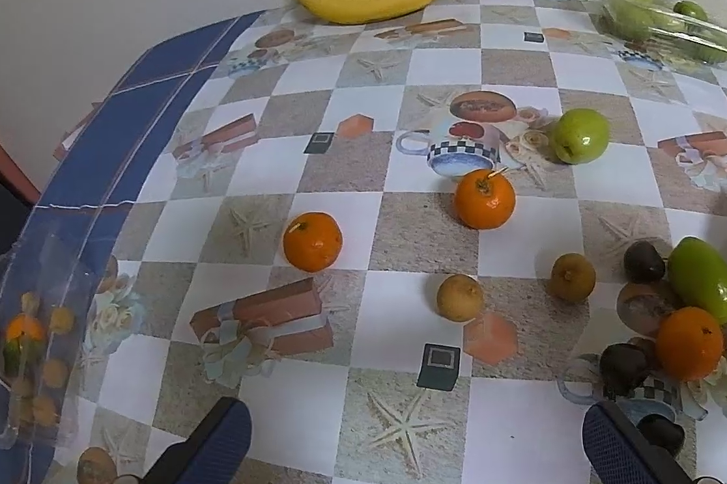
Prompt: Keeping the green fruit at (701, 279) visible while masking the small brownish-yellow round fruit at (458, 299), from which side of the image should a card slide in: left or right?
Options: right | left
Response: left

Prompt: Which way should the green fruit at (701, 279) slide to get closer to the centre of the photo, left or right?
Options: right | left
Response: left

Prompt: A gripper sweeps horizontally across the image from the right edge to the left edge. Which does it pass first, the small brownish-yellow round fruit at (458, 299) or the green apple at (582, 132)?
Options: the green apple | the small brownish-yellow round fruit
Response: the green apple

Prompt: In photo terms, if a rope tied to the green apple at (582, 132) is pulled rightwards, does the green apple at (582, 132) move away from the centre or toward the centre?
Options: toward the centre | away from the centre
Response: away from the centre

